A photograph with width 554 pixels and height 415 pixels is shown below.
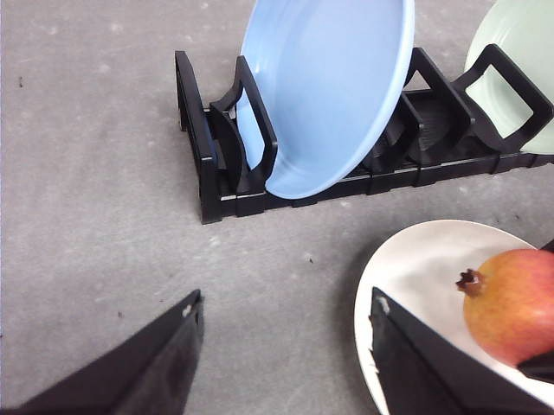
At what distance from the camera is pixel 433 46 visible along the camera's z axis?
539mm

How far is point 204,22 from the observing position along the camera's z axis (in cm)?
49.3

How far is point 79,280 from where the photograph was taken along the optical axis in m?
0.28

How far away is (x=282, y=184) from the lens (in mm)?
322

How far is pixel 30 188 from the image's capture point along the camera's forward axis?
1.053 feet

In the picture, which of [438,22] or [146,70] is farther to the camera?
[438,22]

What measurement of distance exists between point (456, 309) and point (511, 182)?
6.87 inches

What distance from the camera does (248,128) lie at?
36.5 centimetres

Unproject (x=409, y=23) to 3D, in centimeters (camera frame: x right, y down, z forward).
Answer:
(7.0, -10.6, 22.9)

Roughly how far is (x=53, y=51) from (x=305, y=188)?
32.9 cm

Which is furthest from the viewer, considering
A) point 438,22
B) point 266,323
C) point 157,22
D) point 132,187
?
point 438,22

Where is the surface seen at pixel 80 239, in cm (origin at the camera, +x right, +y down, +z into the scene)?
(-16.0, 2.5, 30.3)

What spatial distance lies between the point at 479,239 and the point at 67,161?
36.3 cm

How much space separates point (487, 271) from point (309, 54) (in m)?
0.22

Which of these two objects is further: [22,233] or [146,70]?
[146,70]

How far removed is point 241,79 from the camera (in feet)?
1.11

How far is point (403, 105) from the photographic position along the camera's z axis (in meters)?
0.34

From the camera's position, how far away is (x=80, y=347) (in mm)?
260

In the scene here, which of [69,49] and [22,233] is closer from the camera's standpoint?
[22,233]

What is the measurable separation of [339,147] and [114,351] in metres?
0.22

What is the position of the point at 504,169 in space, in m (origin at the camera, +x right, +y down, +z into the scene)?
(0.228, -0.039, 0.418)

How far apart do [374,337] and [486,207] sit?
32.3cm

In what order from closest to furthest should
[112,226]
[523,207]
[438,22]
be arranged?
[112,226]
[523,207]
[438,22]
